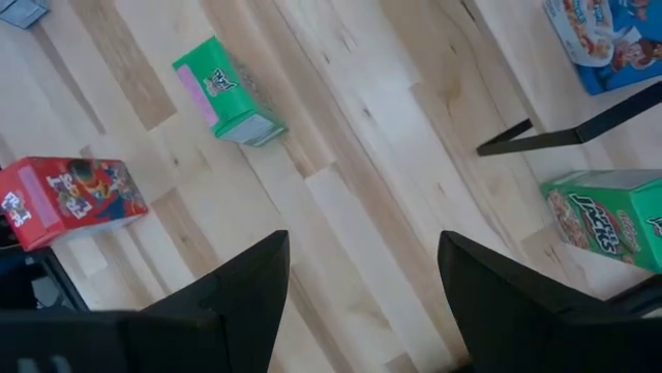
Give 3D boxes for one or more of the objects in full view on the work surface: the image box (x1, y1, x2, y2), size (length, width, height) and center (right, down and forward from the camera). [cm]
1. green cereal box: [173, 37, 287, 146]; [7.8, 4.7, 12.4]; [-8.5, -8.1, 32.9] cm

